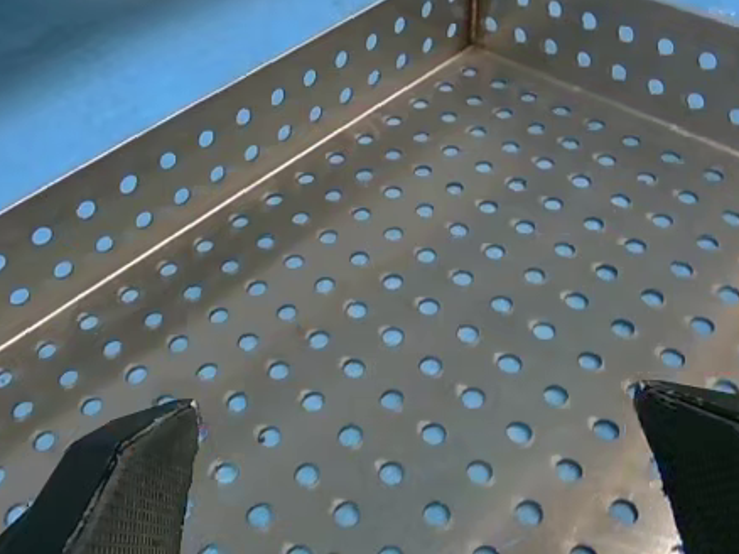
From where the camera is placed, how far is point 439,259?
23.7cm

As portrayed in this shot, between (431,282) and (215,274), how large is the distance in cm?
7.7

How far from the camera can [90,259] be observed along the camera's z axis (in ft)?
0.751

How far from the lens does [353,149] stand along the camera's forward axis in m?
0.278

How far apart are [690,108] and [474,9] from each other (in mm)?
103

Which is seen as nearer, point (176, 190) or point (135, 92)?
point (176, 190)

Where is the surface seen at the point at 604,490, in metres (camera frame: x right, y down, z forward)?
(0.064, 0.058, 0.177)

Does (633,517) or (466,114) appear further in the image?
(466,114)

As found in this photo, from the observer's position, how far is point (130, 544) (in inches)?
2.89

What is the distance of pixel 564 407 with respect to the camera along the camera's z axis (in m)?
0.195

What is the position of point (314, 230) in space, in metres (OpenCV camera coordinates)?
(-0.020, -0.017, 0.250)

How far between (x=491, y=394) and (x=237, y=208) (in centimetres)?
12.2

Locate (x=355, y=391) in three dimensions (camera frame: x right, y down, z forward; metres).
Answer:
(-0.004, 0.036, 0.204)

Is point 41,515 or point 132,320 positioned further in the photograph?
point 132,320

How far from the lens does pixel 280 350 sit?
8.48 inches

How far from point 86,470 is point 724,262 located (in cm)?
21.9

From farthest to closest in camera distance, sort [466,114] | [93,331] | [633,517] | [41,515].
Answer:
[466,114], [93,331], [633,517], [41,515]

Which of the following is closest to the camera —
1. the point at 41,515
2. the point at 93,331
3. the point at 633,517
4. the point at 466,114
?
the point at 41,515

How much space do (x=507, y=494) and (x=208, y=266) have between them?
0.426ft

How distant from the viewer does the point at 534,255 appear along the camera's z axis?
0.236 m

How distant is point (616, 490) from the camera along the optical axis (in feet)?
0.579

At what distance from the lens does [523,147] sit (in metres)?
0.273

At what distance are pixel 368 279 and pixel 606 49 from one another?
0.460 feet
